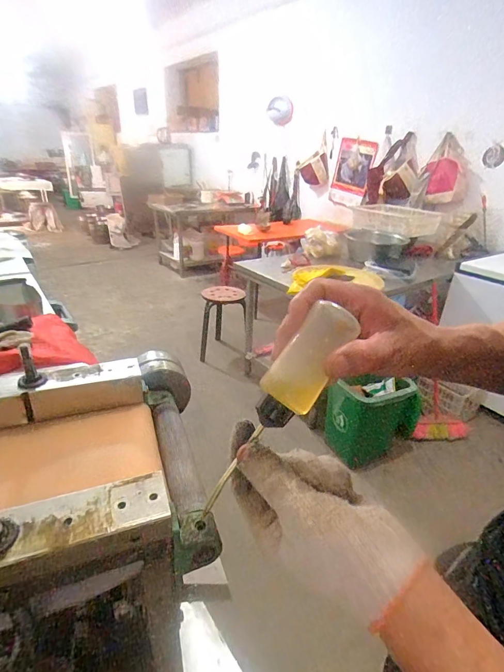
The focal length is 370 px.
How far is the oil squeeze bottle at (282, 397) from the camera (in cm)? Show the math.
Edge pixels: (348, 310), (201, 517)
Actual span ≈ 18.7 cm
Span in the image = √((348 - 201)² + (517 - 310)²) = 254 px
Depth = focal length × actual span / span in the image = 370 × 18.7 / 254 = 27.2 cm
